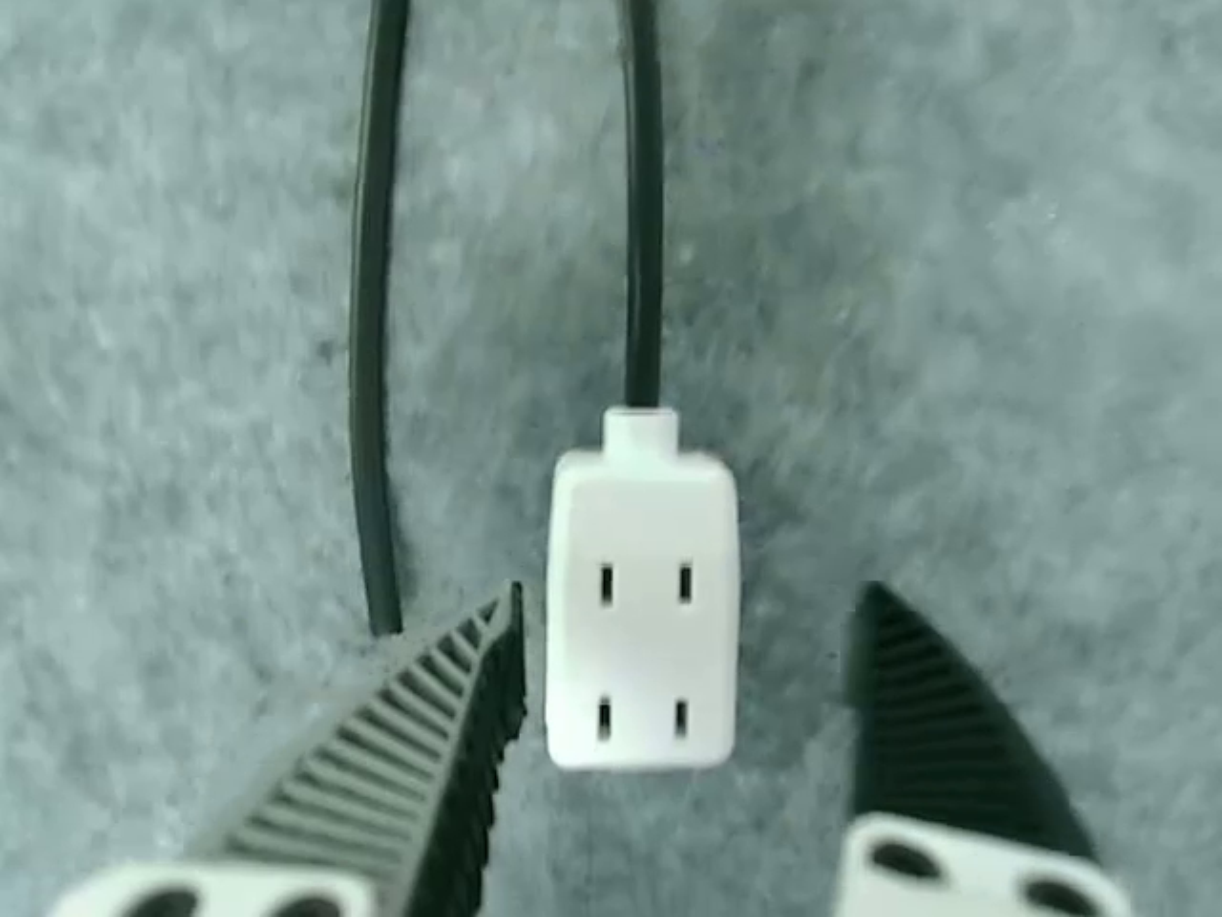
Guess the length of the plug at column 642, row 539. 54 millimetres
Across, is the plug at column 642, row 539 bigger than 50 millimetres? No
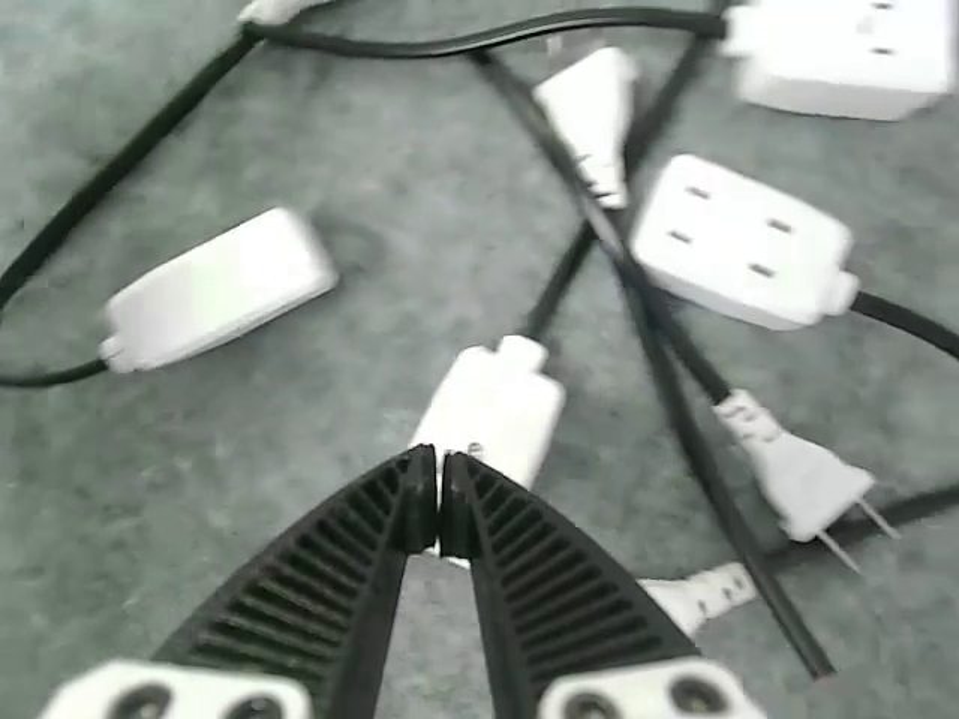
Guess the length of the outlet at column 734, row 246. 58 millimetres
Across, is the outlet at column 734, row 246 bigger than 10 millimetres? Yes
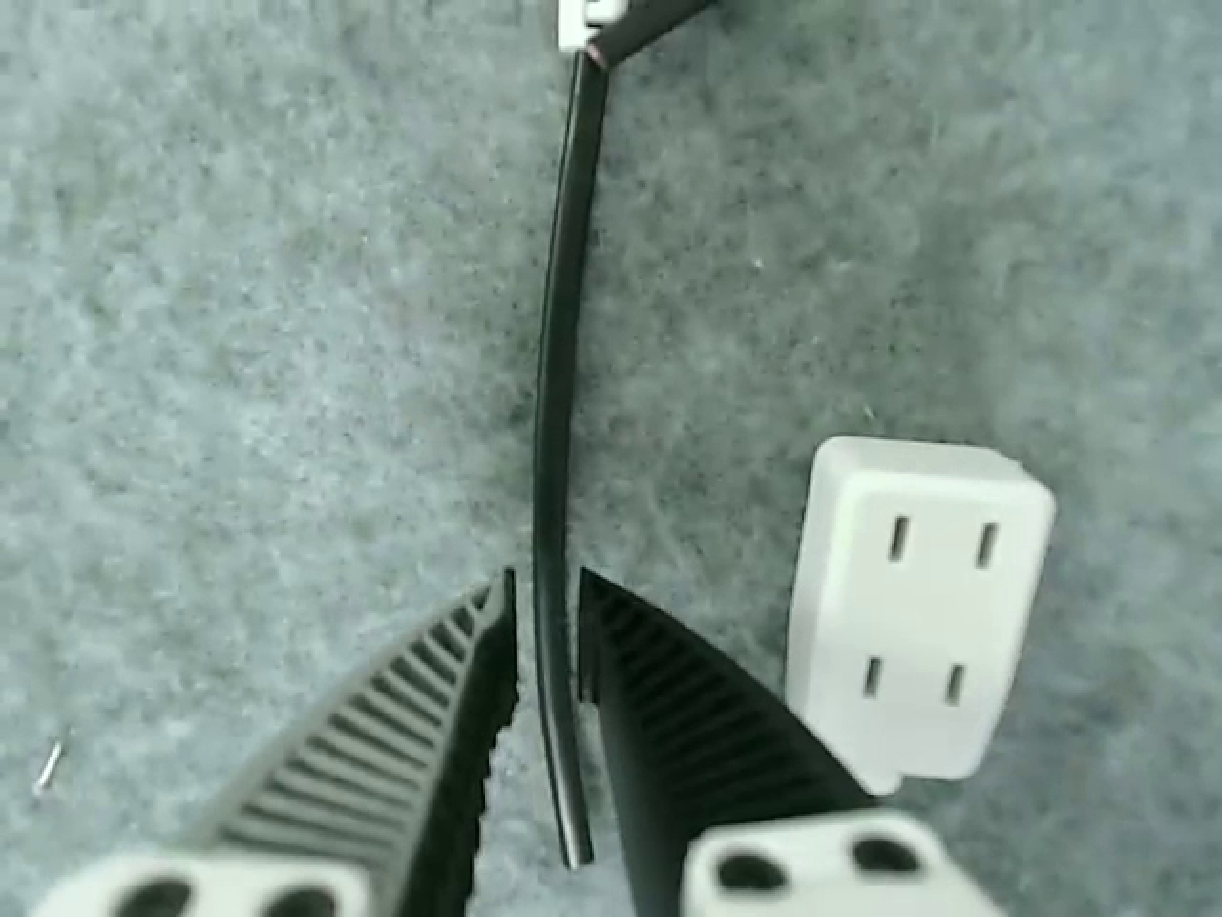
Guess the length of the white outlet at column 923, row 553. 55 millimetres
